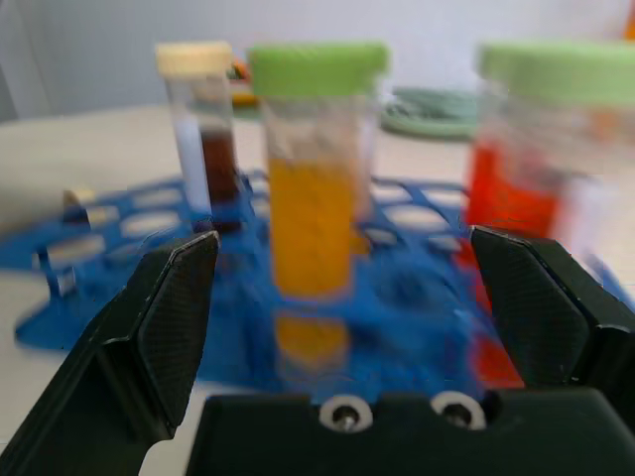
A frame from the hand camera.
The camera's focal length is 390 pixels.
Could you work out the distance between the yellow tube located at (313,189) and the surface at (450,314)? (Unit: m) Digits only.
0.055
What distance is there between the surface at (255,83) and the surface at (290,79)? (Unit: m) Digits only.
0.011
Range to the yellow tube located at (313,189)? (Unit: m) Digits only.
0.111
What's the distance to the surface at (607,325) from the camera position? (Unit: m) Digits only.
0.058
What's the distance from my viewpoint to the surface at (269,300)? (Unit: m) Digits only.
0.126
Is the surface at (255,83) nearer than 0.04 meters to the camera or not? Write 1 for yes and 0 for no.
0
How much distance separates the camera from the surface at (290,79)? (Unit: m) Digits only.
0.097
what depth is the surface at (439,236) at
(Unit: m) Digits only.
0.169
